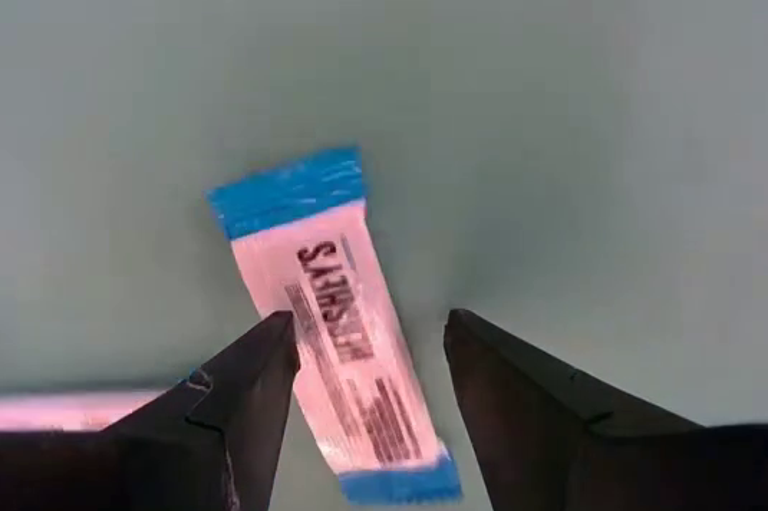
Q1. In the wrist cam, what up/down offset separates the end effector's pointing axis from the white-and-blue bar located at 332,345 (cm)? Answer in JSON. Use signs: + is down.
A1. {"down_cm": 0.9}

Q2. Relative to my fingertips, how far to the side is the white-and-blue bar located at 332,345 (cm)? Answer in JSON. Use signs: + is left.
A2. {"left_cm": 1.2}

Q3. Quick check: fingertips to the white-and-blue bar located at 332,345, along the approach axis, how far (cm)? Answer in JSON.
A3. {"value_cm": 1.0}

